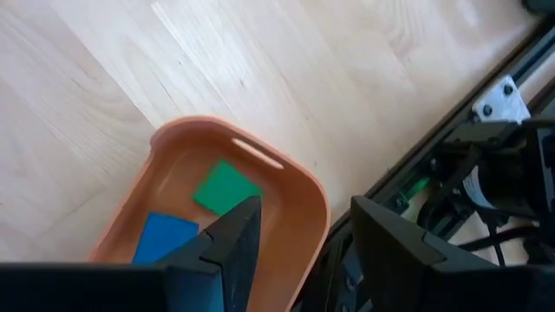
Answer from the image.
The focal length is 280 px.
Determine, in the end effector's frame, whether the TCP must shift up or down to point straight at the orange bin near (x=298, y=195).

down

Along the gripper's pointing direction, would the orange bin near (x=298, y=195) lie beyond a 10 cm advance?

no

